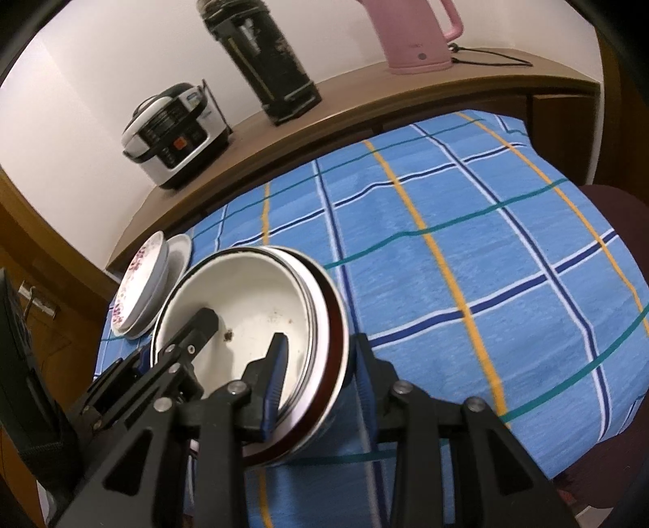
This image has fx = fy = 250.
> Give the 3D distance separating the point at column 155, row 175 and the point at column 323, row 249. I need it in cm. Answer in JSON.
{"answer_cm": 43.8}
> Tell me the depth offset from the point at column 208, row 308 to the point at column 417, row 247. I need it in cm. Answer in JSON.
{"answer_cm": 3.0}
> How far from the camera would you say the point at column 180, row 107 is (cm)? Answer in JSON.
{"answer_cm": 34.3}
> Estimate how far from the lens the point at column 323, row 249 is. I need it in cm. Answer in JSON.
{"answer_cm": 23.5}
